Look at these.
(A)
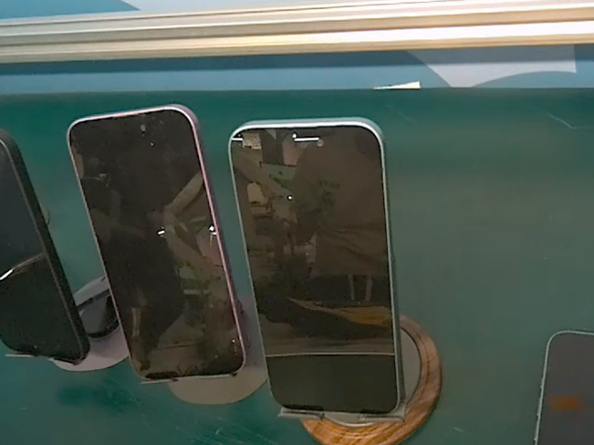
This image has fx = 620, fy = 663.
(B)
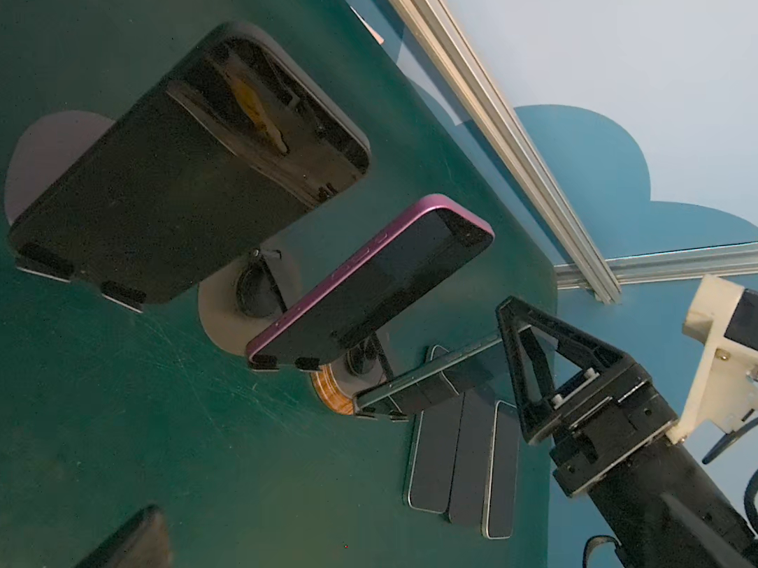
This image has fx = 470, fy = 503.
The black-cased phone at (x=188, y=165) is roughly 7.2 cm across.
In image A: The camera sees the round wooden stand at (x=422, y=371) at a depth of 37.4 cm.
